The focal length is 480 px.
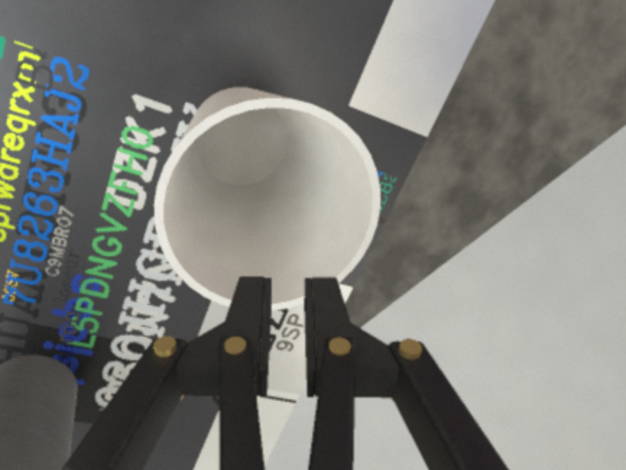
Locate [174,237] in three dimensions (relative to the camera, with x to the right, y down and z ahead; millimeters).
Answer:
(-53, 1, 179)

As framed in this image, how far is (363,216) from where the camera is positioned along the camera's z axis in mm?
191

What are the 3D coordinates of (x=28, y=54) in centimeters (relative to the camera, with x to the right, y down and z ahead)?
(-14.1, -9.0, 23.1)

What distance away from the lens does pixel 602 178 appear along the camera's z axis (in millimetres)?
1473

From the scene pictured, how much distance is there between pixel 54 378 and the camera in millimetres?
291

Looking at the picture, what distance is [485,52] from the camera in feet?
0.946

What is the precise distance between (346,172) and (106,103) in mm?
139

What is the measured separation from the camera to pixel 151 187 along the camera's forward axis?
0.274 m

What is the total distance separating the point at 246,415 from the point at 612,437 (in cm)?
243.9

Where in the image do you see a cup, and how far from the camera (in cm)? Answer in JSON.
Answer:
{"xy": [265, 197], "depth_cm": 26.6}

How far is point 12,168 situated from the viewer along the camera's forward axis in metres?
0.251

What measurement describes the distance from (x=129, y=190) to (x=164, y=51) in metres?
0.079

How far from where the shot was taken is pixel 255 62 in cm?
25.9

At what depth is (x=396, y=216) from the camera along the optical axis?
0.321 metres
